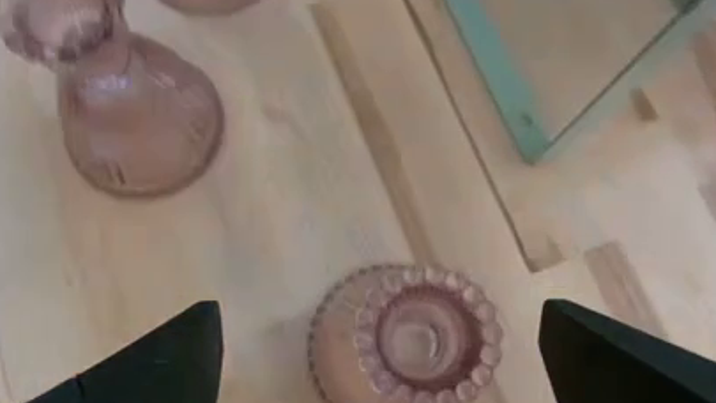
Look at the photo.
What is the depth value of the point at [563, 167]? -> Approx. 25.9 cm.
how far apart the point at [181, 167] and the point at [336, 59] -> Approx. 8.6 cm.
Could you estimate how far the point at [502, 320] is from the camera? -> Approx. 23.9 cm.
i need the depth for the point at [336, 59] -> Approx. 26.9 cm.
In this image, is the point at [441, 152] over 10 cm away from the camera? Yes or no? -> Yes.
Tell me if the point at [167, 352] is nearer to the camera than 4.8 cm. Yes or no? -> No.
